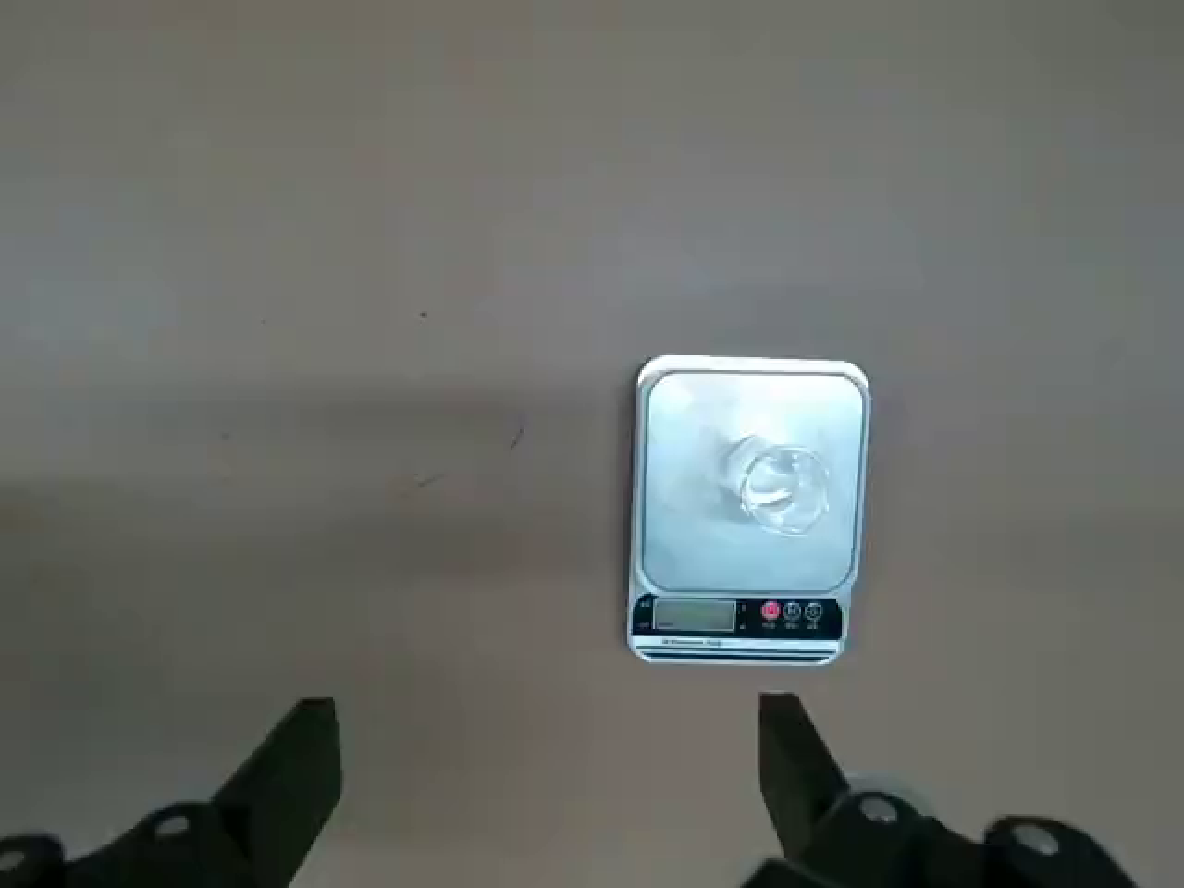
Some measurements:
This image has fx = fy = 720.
Estimate the distance from the camera to the scale. [centimetres] A rough figure will do. Just the number.
44

The scale — how wide is it in reality, in centimetres? A rough figure will do. Just the number.
14

Along its longest axis, how long is the scale, in centimetres? A rough figure will do. Just the number.
20

